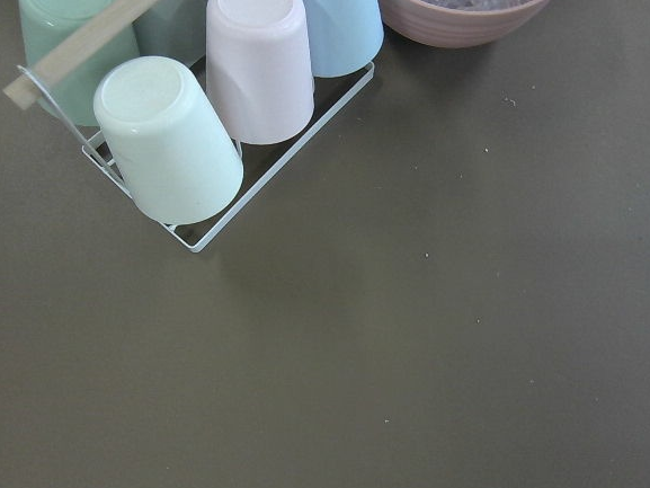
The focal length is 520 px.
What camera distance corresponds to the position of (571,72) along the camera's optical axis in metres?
0.477

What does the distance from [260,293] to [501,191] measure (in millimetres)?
220

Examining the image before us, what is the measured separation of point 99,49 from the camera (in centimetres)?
29.0

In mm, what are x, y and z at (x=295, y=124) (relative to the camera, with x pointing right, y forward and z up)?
(-20, 355, 81)

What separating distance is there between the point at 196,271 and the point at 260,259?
0.051 meters

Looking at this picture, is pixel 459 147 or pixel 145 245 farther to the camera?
pixel 459 147

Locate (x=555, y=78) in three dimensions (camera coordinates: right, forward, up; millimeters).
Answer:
(211, 475, 152)

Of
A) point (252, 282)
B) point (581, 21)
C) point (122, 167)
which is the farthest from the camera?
point (581, 21)

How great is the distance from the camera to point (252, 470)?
14.83 inches

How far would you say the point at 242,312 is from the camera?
1.342 ft

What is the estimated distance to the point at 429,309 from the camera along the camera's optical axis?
16.23 inches

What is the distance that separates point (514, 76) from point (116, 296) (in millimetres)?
392

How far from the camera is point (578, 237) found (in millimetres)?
432

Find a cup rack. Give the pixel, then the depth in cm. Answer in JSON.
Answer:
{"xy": [260, 184], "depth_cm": 43.7}

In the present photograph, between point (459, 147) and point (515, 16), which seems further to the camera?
point (459, 147)

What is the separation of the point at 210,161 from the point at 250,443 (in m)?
0.206

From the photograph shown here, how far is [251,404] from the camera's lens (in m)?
0.390

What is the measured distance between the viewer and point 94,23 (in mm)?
286
